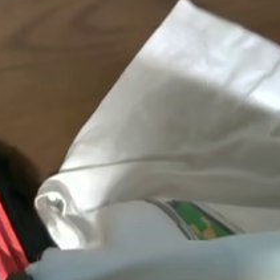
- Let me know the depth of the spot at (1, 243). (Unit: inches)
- 14.3 inches
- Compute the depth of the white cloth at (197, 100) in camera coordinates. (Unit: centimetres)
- 48.5 centimetres
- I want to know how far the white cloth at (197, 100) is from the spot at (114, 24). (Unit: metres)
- 0.141 metres
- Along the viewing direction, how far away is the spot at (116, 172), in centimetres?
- 45.9 centimetres
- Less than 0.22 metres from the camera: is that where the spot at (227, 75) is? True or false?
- false
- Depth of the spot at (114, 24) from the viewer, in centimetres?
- 53.2 centimetres
